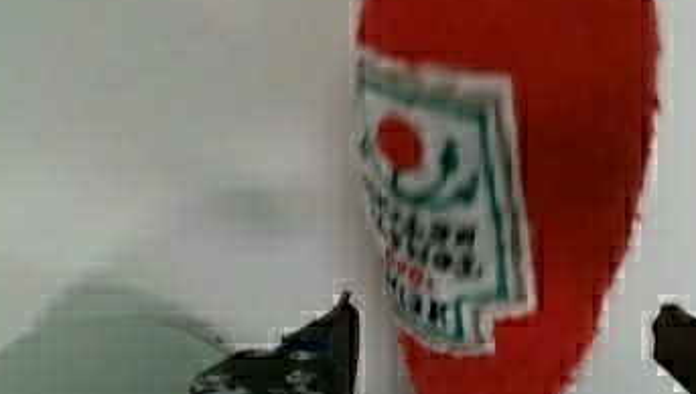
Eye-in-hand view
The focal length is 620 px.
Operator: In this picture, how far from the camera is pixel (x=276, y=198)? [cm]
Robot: 20.6 cm
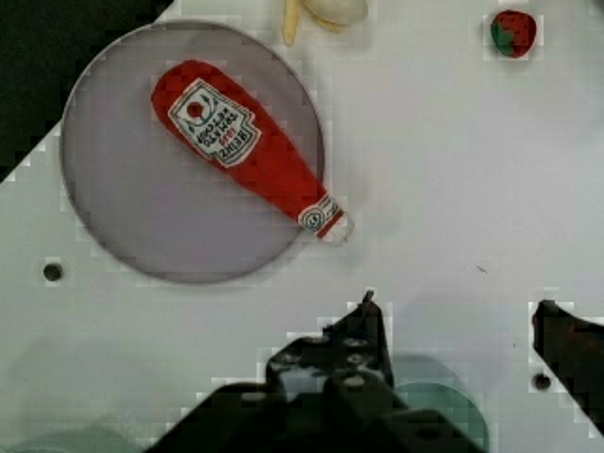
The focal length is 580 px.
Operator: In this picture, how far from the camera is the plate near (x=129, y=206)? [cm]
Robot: 53.5 cm
